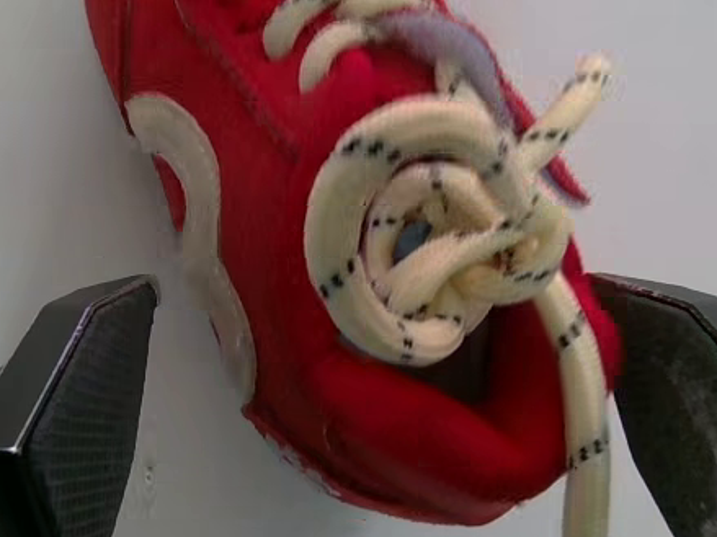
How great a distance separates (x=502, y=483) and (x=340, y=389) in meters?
0.022

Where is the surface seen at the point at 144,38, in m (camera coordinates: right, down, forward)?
(-0.035, -0.037, 0.102)

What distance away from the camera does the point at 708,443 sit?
0.242ft

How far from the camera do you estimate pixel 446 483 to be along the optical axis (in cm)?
7.7

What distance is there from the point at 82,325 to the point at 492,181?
0.050 metres

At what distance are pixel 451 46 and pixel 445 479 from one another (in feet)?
0.180

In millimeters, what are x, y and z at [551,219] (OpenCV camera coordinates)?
(22, -6, 76)

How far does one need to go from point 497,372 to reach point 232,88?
2.10 inches

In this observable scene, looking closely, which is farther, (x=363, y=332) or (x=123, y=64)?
(x=123, y=64)

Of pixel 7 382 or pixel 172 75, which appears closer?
pixel 7 382

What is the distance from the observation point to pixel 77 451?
0.067 metres

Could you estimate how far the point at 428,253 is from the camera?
75 mm

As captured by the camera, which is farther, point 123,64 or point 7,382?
point 123,64

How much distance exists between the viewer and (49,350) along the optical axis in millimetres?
68

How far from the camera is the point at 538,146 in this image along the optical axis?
84 mm

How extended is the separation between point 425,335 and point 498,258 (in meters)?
0.013

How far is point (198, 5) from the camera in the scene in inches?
3.71

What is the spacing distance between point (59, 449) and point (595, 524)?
0.063m

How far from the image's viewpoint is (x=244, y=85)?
0.290 ft

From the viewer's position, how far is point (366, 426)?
0.254 ft

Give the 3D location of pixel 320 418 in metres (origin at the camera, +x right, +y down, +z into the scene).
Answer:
(-0.005, 0.019, 0.081)
